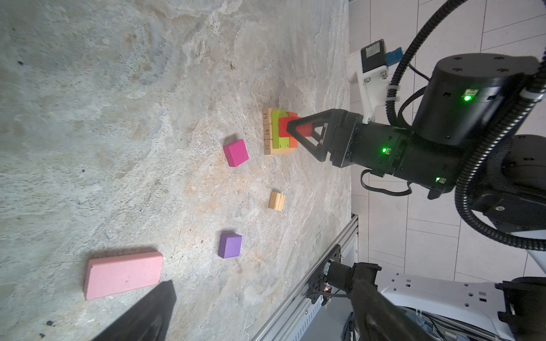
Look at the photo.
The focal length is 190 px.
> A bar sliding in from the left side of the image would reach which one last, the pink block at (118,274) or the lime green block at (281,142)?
the lime green block
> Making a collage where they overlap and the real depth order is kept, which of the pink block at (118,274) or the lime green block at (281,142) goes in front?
the pink block
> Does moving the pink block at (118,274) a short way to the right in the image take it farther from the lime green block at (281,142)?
no
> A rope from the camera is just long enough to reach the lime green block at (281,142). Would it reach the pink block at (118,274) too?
yes
